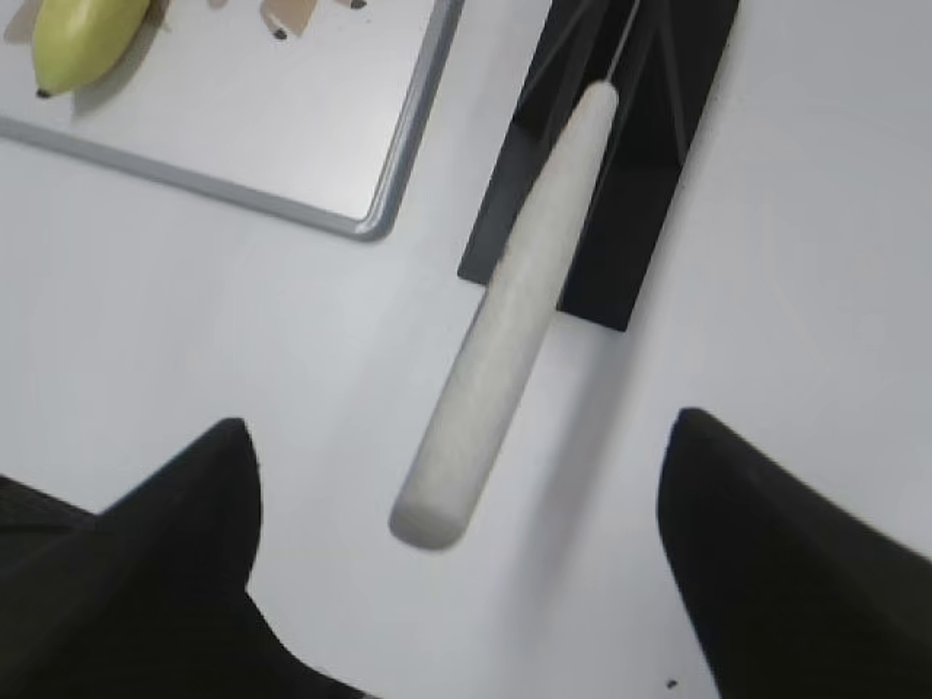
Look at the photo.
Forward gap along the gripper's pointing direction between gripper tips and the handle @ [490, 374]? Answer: about 5.0 cm
